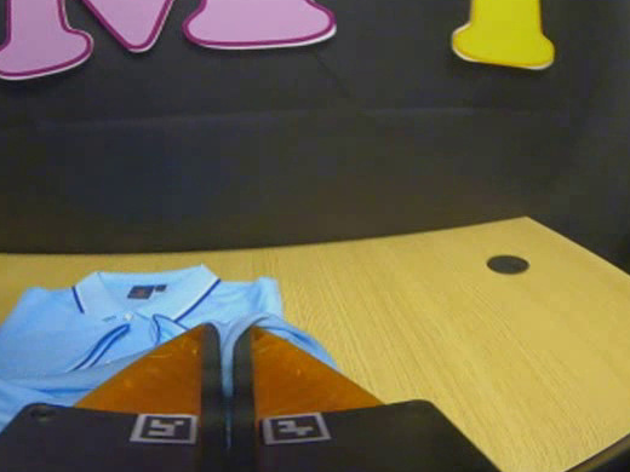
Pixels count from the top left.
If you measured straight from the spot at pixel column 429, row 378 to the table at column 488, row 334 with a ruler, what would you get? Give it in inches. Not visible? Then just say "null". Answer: 3.7
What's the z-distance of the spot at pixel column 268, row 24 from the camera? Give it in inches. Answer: 12.7
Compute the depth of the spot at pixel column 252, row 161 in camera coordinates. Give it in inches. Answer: 17.6
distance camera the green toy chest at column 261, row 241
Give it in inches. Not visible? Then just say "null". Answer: null
